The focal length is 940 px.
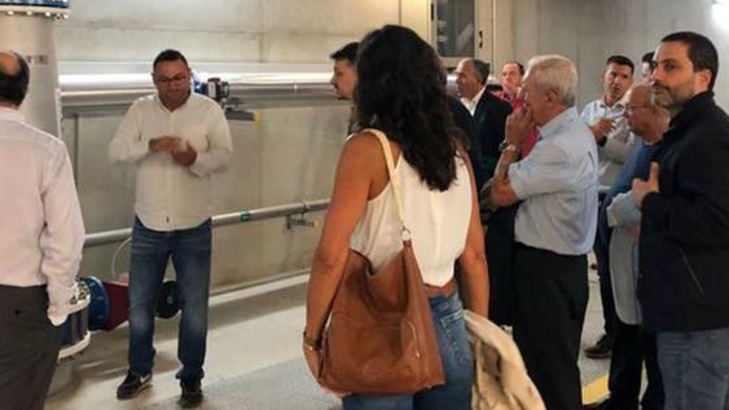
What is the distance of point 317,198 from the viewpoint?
7157 millimetres

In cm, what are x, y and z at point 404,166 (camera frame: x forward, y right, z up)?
(200, 9, 8)

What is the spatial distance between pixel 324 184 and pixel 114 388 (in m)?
3.11

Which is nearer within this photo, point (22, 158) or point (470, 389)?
point (470, 389)

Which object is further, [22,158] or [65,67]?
[65,67]

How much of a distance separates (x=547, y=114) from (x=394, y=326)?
4.04 ft

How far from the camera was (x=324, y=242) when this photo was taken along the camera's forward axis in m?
1.95

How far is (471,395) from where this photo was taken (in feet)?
6.96

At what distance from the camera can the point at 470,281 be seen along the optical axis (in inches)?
89.9

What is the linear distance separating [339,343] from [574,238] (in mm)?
1183

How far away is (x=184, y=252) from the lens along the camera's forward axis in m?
4.21

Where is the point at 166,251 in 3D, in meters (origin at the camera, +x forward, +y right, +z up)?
(4.21, -0.89, -0.21)

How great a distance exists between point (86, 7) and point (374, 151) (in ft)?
13.1

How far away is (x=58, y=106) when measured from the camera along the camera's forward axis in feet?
13.0

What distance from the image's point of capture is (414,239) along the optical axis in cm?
203

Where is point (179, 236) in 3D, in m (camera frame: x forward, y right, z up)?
(4.21, -0.83, -0.14)

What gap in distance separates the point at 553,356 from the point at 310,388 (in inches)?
70.0

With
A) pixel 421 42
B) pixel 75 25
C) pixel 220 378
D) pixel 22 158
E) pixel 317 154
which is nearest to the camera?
pixel 421 42

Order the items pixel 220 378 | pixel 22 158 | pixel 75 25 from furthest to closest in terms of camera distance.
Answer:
1. pixel 75 25
2. pixel 220 378
3. pixel 22 158

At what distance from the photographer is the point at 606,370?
15.4 ft

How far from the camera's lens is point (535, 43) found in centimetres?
907

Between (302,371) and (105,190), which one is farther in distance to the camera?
(105,190)

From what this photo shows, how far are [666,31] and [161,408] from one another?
8.84 metres
